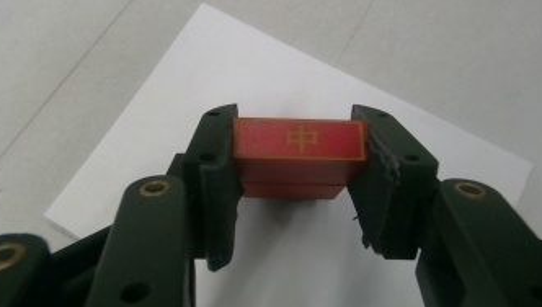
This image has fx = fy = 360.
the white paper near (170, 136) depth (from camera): 0.136 metres.
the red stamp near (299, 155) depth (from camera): 0.097 metres.
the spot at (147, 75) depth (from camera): 0.145 metres.
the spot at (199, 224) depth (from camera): 0.085 metres.
